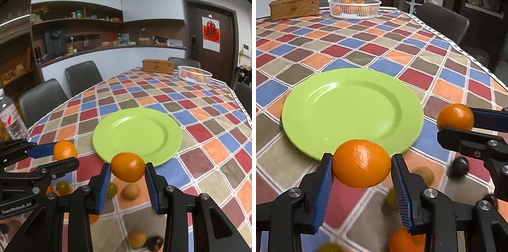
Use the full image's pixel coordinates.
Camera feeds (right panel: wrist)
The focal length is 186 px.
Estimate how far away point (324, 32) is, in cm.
59.4
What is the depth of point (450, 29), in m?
0.639
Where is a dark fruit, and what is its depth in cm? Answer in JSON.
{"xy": [459, 167], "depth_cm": 20.6}
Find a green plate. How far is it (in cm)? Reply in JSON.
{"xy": [352, 87], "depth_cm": 34.1}
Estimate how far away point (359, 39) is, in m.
0.553
